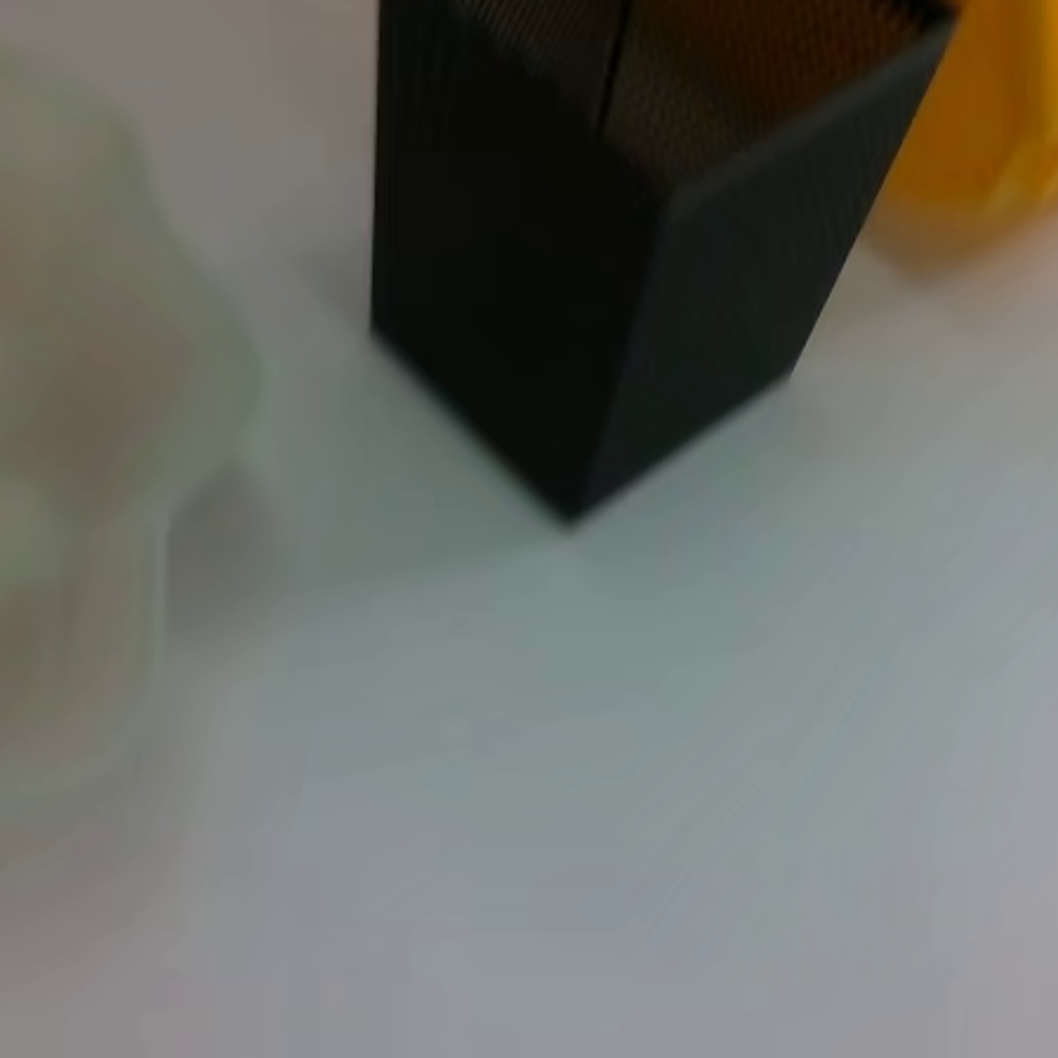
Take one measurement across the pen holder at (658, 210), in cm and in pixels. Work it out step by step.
Physical size ≈ 9.6 cm
Opposite edges: (375, 223), (861, 223)
Size in the image = 861 - 375 = 486 px
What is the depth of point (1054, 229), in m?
0.361
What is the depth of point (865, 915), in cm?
26.9
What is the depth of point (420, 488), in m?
0.309
